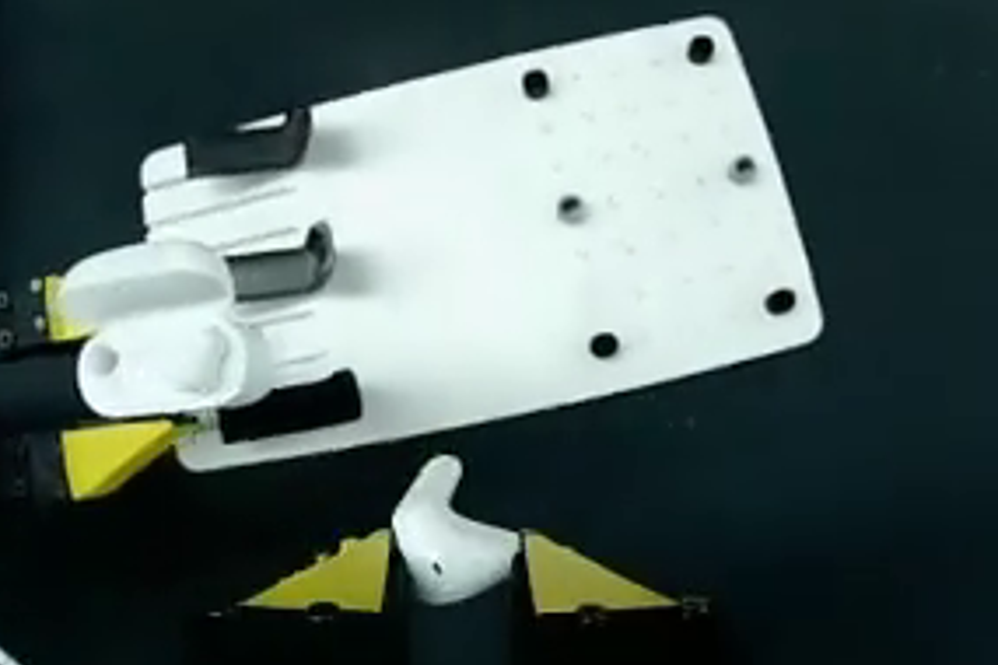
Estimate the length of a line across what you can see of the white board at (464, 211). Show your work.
Actual span ≈ 15.8 cm
Edge pixels: (435, 77), (508, 415)
Span in the image = √((508 − 435)² + (415 − 77)²) = 346 px
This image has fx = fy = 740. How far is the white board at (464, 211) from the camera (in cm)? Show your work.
Depth = focal length × actual span ÷ span in the image = 740 × 15.8 ÷ 346 = 33.8 cm
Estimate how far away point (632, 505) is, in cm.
30.1
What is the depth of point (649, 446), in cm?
30.5
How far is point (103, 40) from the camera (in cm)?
38.1
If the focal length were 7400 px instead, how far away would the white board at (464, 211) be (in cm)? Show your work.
Depth = focal length × actual span ÷ span in the image = 7400 × 15.8 ÷ 346 = 337.9 cm
